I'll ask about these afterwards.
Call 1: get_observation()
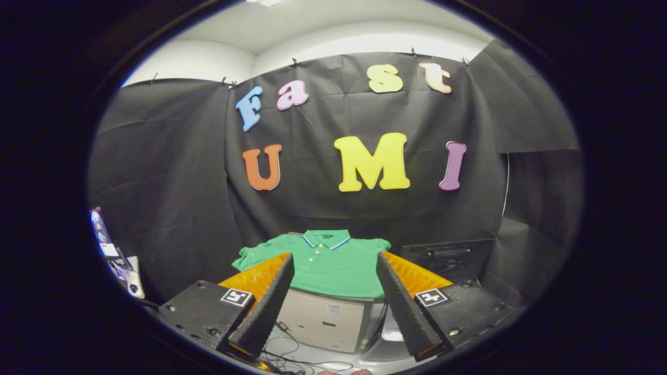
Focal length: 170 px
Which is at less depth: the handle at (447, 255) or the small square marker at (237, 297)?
the small square marker

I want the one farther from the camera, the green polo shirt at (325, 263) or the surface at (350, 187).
the surface at (350, 187)

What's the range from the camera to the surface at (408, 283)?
approx. 0.088 meters

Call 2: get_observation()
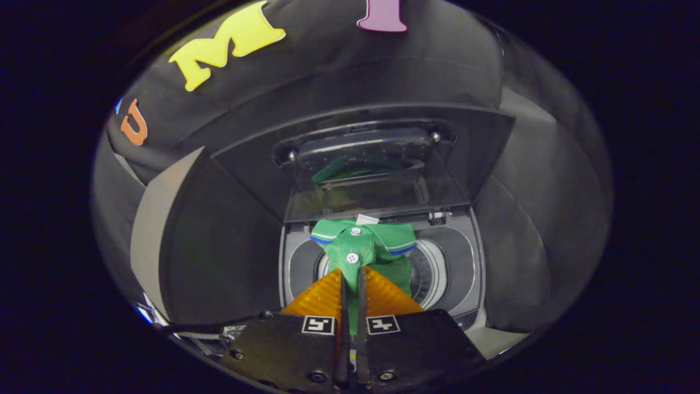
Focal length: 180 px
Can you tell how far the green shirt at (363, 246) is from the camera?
approx. 0.133 meters

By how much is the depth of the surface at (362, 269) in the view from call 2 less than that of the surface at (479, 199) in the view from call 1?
0.572 meters

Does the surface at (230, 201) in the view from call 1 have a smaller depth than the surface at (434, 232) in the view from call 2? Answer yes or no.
no

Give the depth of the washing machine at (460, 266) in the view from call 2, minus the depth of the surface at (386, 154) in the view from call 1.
-0.525 meters

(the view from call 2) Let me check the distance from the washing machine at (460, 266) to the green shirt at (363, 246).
approx. 0.257 meters

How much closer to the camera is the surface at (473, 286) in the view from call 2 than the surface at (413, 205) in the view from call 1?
0.595 meters

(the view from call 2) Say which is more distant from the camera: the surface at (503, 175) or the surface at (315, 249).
the surface at (503, 175)

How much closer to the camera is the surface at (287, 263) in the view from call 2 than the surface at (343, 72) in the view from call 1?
0.453 meters

